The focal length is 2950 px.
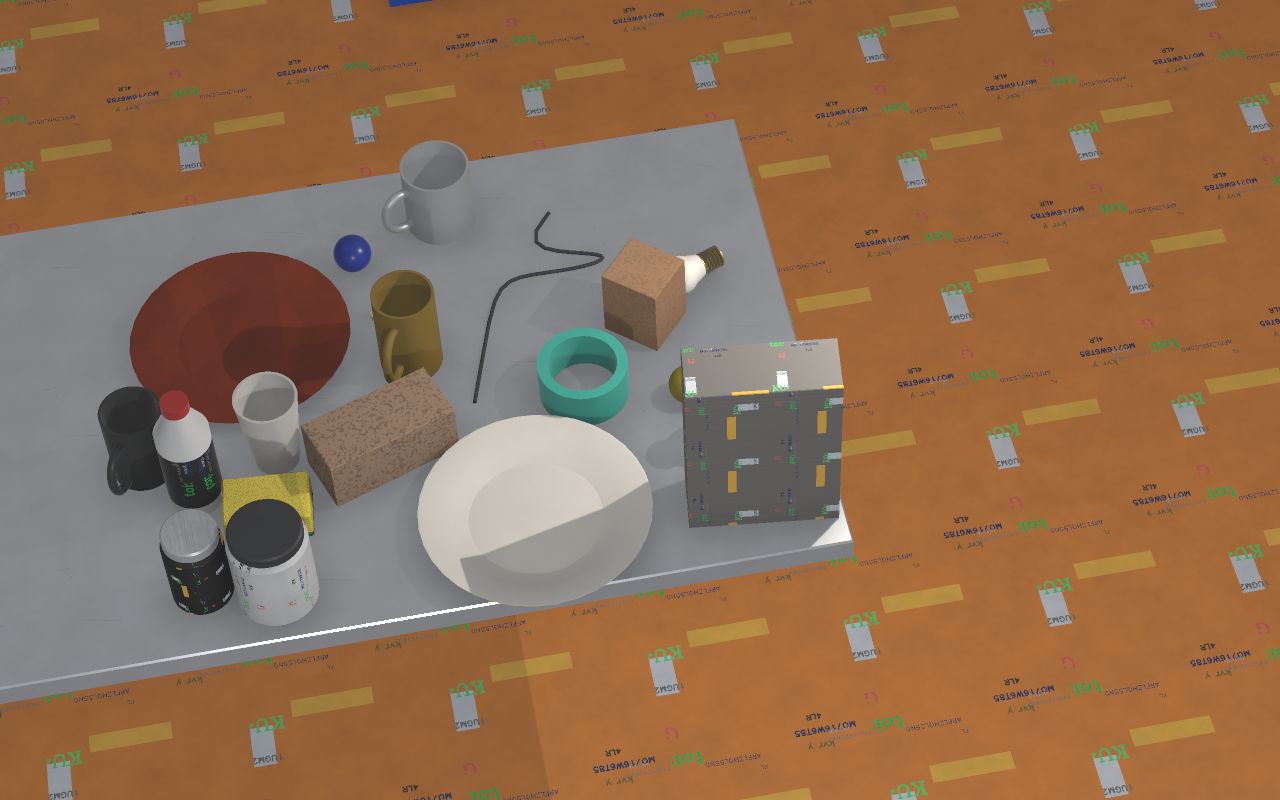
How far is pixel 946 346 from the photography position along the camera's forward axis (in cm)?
444.5

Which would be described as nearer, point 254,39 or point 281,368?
point 281,368

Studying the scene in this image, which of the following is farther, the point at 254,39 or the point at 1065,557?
the point at 254,39

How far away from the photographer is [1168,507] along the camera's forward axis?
4.250m

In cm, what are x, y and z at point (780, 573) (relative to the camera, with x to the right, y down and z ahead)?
(20.0, 24.7, 420.2)

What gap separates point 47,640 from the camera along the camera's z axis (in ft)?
10.100

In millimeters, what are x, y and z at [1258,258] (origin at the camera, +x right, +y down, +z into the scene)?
(948, -217, 4530)

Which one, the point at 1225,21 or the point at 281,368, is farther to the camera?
the point at 1225,21

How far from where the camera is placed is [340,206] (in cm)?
343.6

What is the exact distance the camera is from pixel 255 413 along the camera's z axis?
3184 millimetres

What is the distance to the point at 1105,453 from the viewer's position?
14.150ft

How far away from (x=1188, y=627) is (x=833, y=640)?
49.6 centimetres

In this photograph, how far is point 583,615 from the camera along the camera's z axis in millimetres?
4170

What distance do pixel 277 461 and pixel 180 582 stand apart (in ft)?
0.656

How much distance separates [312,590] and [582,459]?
1.085 ft

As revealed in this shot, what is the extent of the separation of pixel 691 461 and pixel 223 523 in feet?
1.648

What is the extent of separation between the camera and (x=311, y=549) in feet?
10.011

